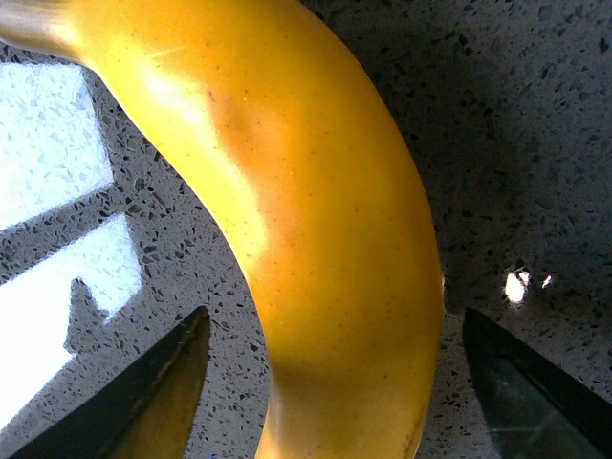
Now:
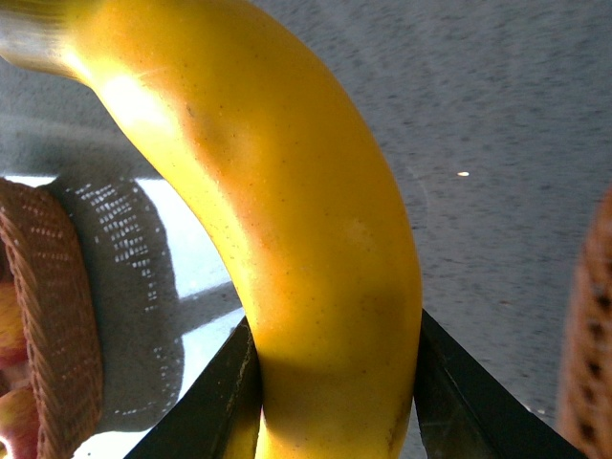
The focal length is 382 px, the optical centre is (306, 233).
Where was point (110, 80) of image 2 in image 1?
moved
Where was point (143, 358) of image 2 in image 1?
out of view
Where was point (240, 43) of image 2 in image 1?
moved
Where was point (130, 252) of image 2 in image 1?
out of view
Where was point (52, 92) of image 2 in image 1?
out of view
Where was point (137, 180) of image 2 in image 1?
out of view
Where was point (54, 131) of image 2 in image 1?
out of view
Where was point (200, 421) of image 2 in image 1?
on the gripper
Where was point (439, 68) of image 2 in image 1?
out of view
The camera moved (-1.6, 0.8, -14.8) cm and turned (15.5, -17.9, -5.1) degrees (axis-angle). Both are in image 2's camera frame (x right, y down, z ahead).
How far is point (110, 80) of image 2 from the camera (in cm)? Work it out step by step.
In image 1: it moved, so can't triangulate
Depth ~ 7.3 cm
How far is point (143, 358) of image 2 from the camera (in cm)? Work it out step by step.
In image 1: out of view, so can't triangulate
Depth ~ 34.5 cm
